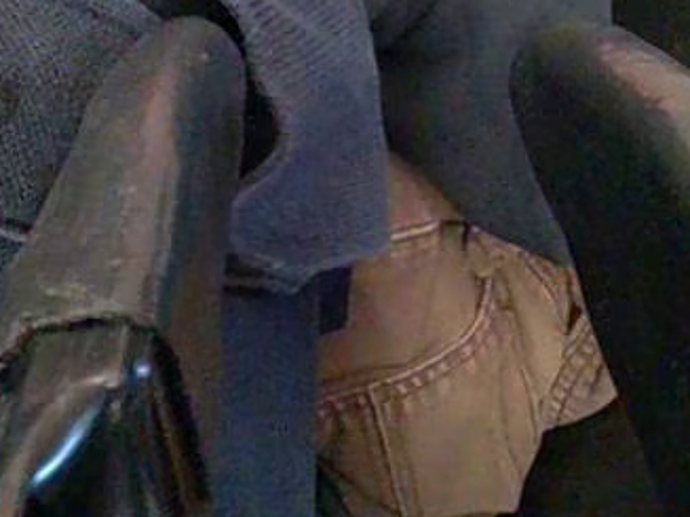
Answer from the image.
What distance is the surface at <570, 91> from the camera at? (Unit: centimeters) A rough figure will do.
9
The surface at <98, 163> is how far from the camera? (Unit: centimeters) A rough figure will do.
7
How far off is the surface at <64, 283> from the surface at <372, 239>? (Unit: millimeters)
86
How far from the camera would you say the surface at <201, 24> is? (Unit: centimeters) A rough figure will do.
9
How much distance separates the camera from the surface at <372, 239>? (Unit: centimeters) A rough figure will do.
14
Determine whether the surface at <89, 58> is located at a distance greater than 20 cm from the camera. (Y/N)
N
